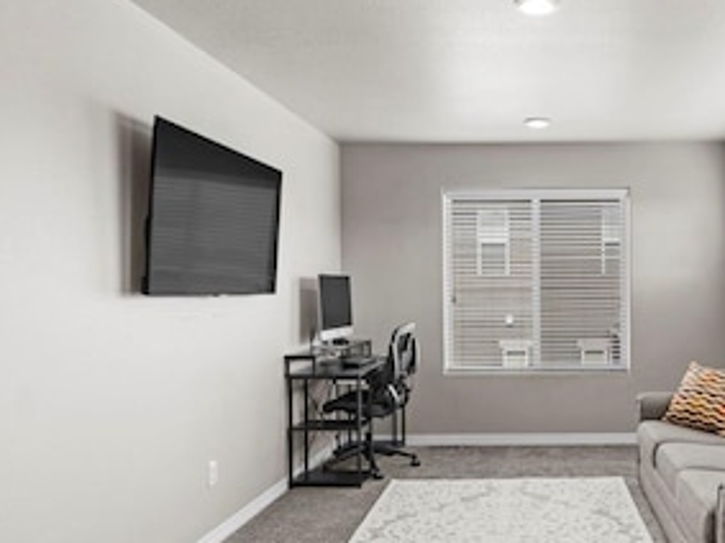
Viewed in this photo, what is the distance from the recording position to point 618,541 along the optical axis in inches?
145

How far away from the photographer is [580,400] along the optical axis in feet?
20.2

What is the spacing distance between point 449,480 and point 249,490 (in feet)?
4.30

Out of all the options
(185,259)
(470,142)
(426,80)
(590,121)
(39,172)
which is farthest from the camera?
(470,142)

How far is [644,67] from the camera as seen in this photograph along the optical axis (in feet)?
12.9

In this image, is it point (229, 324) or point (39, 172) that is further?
point (229, 324)

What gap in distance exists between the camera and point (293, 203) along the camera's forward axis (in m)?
5.49

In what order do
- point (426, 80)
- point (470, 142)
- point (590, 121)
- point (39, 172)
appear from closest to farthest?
point (39, 172), point (426, 80), point (590, 121), point (470, 142)

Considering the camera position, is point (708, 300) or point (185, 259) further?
point (708, 300)

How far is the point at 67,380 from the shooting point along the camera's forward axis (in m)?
3.05

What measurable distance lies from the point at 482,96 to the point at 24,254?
9.09 ft

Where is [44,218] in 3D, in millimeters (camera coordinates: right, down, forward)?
(-1028, -173, 2967)

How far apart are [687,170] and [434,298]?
2.33 meters

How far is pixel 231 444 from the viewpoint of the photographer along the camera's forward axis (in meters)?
4.50

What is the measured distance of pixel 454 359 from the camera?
647cm

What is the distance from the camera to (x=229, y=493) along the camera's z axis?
14.6 ft

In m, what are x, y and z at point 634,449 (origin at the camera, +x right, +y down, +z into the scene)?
(2.13, 1.41, 5.81)

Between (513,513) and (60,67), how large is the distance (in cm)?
307

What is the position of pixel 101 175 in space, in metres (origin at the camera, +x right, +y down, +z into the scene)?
(-0.95, -0.36, 3.31)

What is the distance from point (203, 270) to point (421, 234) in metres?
2.86

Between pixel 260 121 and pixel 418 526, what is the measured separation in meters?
2.51

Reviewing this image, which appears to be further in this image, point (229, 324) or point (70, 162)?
point (229, 324)

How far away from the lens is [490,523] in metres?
4.17
